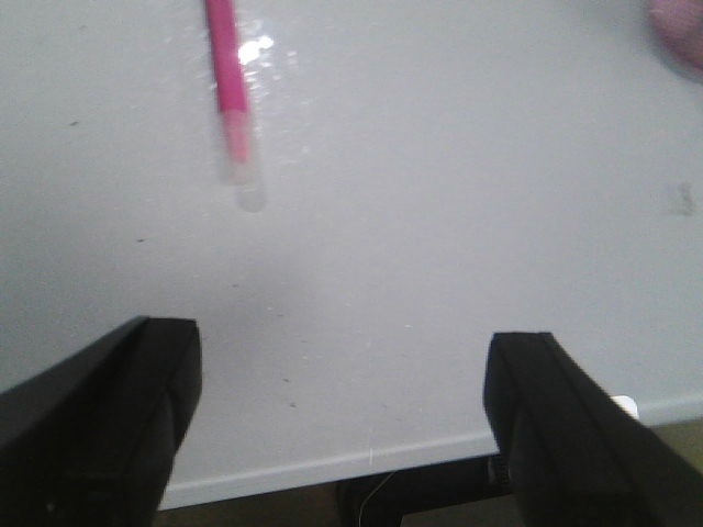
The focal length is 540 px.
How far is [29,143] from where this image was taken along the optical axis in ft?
0.921

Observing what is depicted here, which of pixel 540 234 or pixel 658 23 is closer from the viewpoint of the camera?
pixel 540 234

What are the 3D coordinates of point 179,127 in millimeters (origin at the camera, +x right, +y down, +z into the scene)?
(-90, -58, 283)

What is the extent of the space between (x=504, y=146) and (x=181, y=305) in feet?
0.602

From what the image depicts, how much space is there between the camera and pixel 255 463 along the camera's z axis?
25.3cm

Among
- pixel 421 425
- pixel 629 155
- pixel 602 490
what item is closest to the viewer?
pixel 602 490

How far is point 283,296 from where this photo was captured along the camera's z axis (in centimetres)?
26.8

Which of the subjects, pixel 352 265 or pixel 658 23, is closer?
pixel 352 265

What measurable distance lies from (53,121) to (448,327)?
22.9 centimetres

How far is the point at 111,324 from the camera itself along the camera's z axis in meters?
0.264

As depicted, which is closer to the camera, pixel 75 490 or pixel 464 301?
pixel 75 490

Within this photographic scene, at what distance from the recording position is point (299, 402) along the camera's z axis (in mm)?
259

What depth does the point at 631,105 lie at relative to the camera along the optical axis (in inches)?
11.30

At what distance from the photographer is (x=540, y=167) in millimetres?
281

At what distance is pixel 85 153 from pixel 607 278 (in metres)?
0.273

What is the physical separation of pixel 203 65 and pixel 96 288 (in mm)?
128

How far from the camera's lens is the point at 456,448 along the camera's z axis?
0.256 m

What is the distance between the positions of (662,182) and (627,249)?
0.134ft

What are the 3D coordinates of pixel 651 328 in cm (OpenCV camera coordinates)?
(14.7, 4.4, 26.6)

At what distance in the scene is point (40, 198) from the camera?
0.904 feet

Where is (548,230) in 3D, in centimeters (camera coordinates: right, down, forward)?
(10.0, -0.5, 27.5)

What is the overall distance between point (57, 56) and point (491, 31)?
0.233 meters

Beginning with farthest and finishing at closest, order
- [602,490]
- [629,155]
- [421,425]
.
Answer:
[629,155], [421,425], [602,490]
